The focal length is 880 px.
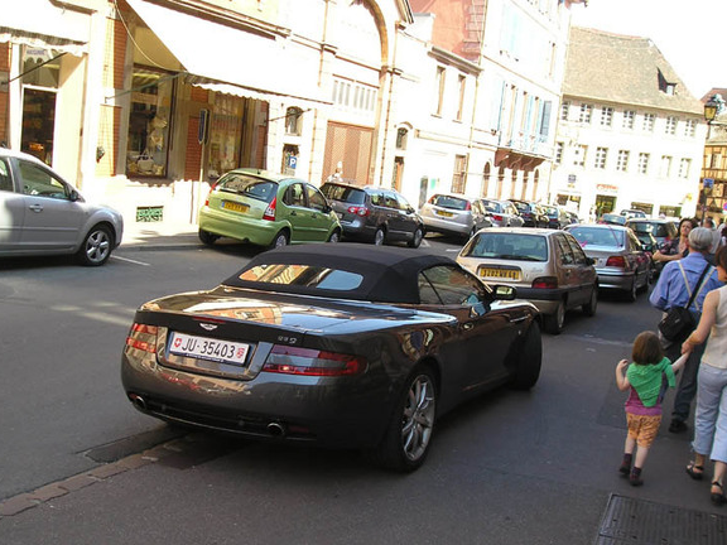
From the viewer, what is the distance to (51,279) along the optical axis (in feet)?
39.3

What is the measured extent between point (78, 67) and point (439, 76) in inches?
876

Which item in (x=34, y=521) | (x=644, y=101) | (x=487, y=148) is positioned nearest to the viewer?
(x=34, y=521)

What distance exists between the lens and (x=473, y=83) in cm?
4312

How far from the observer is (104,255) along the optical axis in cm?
1376

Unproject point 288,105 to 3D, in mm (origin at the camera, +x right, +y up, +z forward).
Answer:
(-2029, 4518, 23675)

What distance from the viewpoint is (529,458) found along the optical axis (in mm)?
6158

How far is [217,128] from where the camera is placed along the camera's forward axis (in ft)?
78.0

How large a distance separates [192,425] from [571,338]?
7.82 metres

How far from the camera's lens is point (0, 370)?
7172mm

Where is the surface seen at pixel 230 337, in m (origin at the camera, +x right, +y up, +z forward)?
(-0.77, -0.38, 5.08)

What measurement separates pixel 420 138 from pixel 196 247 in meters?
20.7

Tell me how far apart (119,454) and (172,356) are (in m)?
0.82

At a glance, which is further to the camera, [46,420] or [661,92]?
[661,92]

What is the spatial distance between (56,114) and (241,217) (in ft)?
17.0

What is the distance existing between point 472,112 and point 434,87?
18.8 feet

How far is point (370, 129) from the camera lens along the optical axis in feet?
109

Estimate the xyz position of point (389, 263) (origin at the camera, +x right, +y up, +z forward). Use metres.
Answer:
(0.19, 0.07, 6.28)

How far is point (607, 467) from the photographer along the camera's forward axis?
611 cm

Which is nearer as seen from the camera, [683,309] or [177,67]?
[683,309]

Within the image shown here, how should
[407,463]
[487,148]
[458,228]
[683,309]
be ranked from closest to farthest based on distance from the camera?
1. [407,463]
2. [683,309]
3. [458,228]
4. [487,148]

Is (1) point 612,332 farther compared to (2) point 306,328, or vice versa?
(1) point 612,332

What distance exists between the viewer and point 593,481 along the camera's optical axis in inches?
228
